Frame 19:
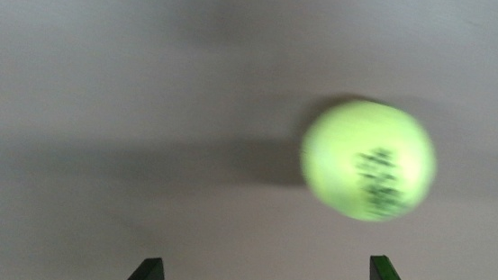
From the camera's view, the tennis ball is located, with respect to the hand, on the right.
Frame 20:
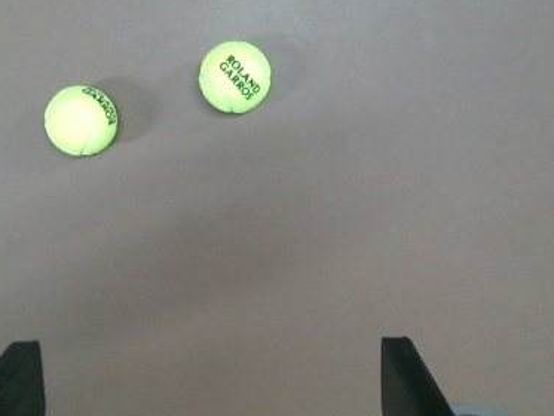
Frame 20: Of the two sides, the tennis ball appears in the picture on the left.
